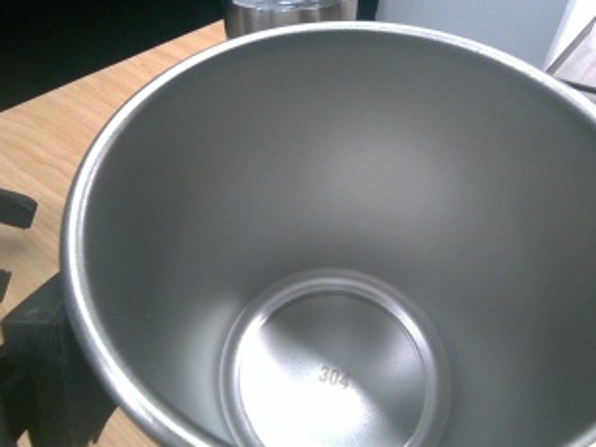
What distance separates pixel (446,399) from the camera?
0.110 metres
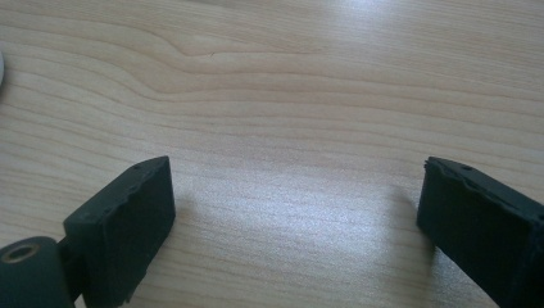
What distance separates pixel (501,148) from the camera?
0.116 metres
